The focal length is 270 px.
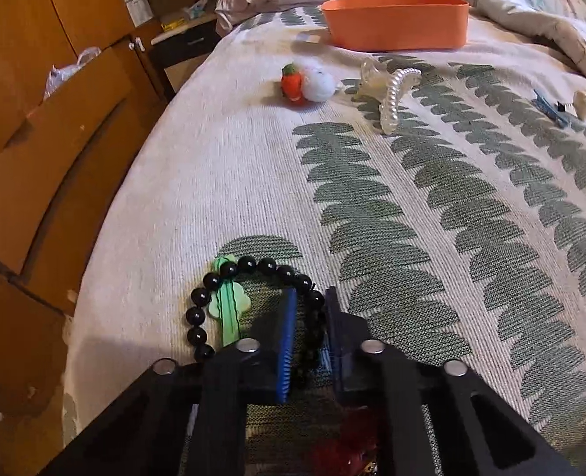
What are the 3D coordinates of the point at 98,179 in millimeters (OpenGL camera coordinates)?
(-655, 186, -723)

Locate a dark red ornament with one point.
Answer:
(343,449)

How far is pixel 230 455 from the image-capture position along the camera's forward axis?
0.041m

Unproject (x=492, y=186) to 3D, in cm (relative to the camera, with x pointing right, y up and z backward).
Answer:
(12.1, 3.0, -13.0)

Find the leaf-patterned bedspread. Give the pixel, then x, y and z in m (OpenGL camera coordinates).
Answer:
(436,186), at (0.085, 0.030, -0.142)

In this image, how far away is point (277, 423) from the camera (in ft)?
0.300

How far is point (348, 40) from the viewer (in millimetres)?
265

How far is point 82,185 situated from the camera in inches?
25.26

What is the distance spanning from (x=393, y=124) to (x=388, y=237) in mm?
91

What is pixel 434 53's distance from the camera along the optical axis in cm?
24.3

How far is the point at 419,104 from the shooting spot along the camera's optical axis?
0.200 m

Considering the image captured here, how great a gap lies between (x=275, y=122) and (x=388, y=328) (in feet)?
0.555

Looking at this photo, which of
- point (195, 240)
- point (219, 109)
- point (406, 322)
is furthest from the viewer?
point (219, 109)

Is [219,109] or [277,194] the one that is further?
[219,109]

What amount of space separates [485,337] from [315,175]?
131 mm

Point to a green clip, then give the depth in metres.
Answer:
[230, 308], 0.120 metres

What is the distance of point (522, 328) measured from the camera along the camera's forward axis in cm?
8.8

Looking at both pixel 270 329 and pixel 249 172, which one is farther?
pixel 249 172

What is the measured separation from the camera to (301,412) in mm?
93

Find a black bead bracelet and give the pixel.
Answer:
(228, 269)

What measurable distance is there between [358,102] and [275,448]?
24.1 cm
